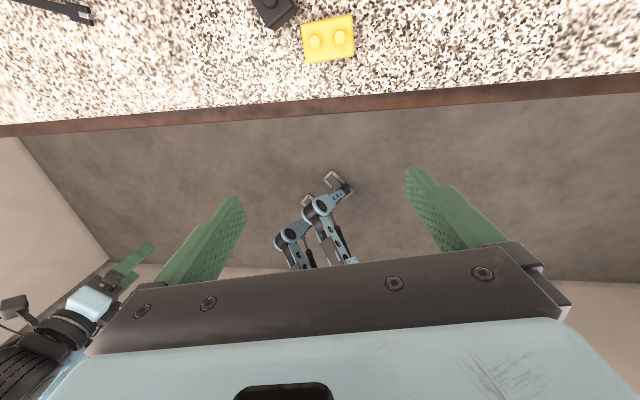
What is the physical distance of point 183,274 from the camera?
0.314 ft

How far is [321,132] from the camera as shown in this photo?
1256mm

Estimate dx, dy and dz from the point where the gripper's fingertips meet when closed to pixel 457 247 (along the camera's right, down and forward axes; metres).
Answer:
(0.052, 0.021, -0.066)

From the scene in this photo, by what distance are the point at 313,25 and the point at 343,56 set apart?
7.0 centimetres

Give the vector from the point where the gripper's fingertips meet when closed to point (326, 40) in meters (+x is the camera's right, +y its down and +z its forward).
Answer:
(0.011, -0.276, 0.243)

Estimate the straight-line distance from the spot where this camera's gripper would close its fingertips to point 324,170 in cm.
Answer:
123.1

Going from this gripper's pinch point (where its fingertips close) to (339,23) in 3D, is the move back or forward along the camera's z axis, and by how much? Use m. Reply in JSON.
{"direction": "forward", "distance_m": 0.229}

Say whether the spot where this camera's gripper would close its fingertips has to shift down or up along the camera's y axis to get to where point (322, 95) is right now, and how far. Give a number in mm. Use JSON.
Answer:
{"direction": "up", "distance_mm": 218}

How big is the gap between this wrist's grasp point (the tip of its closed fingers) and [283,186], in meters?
1.338

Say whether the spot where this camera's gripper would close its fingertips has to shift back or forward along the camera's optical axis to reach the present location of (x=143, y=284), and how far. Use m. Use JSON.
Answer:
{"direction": "back", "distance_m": 0.064}

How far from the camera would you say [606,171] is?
3.821ft

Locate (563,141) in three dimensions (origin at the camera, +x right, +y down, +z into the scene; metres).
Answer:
(1.206, -0.290, 1.121)

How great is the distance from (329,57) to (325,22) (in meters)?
0.051

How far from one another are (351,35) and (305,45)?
82 millimetres

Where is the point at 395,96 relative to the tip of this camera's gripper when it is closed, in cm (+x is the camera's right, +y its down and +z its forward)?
(16.5, -22.4, 34.4)

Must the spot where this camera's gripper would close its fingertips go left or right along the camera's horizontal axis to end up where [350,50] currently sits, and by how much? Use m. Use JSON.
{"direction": "right", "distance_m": 0.053}

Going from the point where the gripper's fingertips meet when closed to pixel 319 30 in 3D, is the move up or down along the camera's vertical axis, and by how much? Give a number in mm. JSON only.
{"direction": "up", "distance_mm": 289}

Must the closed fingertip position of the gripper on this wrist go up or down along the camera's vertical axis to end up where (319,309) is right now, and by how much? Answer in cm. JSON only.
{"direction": "down", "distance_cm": 2.9}

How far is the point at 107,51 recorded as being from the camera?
1.610ft

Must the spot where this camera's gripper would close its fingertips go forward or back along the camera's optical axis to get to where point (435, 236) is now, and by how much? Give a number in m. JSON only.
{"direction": "back", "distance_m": 0.045}
